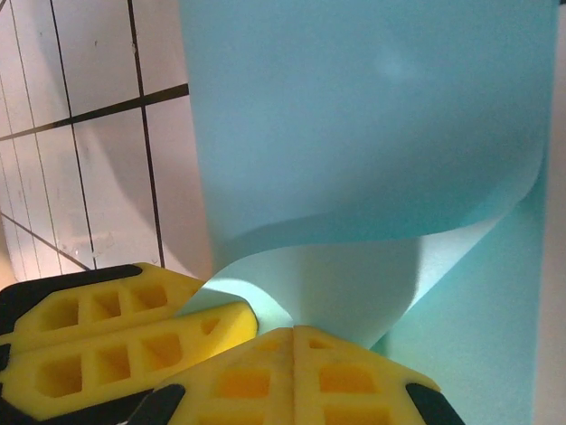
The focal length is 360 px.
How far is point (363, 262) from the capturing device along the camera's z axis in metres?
0.08

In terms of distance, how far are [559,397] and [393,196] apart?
0.04 metres

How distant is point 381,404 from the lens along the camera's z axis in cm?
5.8

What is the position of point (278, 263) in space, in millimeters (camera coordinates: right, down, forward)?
(-1, 14, 98)

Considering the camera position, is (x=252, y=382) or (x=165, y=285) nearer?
(x=252, y=382)

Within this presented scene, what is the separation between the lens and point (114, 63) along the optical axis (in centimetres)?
16.0

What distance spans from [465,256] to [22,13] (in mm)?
320

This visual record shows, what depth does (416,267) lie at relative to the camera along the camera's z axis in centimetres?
7.2

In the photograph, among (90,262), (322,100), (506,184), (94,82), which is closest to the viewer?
(506,184)

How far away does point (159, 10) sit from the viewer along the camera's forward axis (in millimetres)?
126

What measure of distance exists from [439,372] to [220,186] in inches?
3.22

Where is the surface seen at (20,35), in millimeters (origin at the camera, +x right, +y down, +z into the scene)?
(-195, -131, 265)

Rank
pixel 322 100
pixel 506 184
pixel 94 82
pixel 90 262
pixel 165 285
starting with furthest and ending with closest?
pixel 90 262, pixel 94 82, pixel 165 285, pixel 322 100, pixel 506 184

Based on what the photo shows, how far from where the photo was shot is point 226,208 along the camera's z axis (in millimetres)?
119

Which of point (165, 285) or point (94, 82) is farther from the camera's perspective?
point (94, 82)

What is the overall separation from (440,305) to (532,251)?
0.066 ft

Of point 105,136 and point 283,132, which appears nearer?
point 283,132

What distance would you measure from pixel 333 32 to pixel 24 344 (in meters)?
0.11

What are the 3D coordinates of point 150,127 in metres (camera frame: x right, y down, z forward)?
(-0.054, -0.034, 0.146)

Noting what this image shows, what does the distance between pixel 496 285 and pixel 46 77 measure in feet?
0.92

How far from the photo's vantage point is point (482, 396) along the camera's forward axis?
69mm

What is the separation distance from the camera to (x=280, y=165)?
98 mm

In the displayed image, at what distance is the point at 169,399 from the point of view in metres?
0.06
